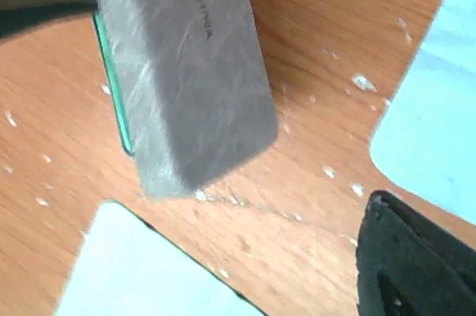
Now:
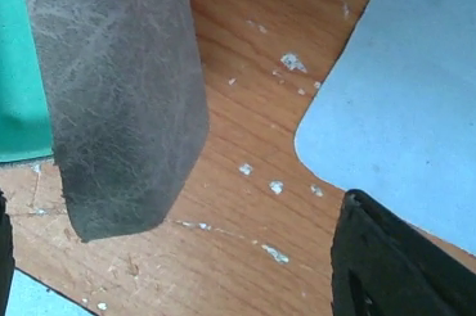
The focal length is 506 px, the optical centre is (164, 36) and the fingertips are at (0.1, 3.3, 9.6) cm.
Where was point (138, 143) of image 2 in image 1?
[170, 138]
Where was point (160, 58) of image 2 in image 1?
[202, 85]
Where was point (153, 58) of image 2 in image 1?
[193, 85]
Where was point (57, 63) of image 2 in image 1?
[124, 91]
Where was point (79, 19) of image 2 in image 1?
[133, 65]
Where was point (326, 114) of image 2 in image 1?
[396, 128]
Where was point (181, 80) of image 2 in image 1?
[233, 99]
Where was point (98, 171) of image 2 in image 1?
[150, 156]
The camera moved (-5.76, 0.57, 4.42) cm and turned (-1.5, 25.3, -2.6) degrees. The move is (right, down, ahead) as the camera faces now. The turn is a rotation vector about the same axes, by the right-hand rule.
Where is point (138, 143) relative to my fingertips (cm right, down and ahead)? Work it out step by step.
In image 1: (170, 138)
Lens distortion: small
Without the rotation = (170, 138) rotated by (1.5, -25.3, 2.6) degrees = (-72, 128)
Shift in x = -72 − 138 = -210 px
Pixels from centre = -72 − 164 = -236 px
Depth = (focal length × move right − pixels from centre × move ahead) / shift = (506 × (-5.76) − (-236) × 4.42) / (-210) = (-2914.56 − (-1043.12)) / (-210) = -1871.44 / (-210) = 8.9 cm
Right of the camera = (x − centre x) × depth / focal length = (138 − 164) × 8.9 / 506 = -0.5 cm
Down from the camera = (y − centre y) × depth / focal length = (143 − 36) × 8.9 / 506 = 1.9 cm
From the fingertips = (right, down, depth) − fingertips = (-0.5, 1.9, 8.9) − (0.1, 3.3, 9.6) = (-0.6, -1.4, -0.7) cm
Between the fingers? maybe
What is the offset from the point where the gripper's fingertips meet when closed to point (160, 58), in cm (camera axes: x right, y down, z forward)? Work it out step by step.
In image 1: (202, 85)
Lens distortion: small
Without the rotation = (202, 85) rotated by (1.5, -25.3, 2.6) degrees = (-32, 71)
Shift in x = -32 − 160 = -192 px
Pixels from centre = -32 − 164 = -196 px
Depth = (focal length × move right − pixels from centre × move ahead) / shift = (506 × (-5.76) − (-196) × 4.42) / (-192) = (-2914.56 − (-866.32)) / (-192) = -2048.24 / (-192) = 10.7 cm
Right of the camera = (x − centre x) × depth / focal length = (160 − 164) × 10.7 / 506 = -0.1 cm
Down from the camera = (y − centre y) × depth / focal length = (58 − 36) × 10.7 / 506 = 0.5 cm
From the fingertips = (right, down, depth) − fingertips = (-0.1, 0.5, 10.7) − (0.1, 3.3, 9.6) = (-0.2, -2.8, 1.1) cm
Between the fingers? no
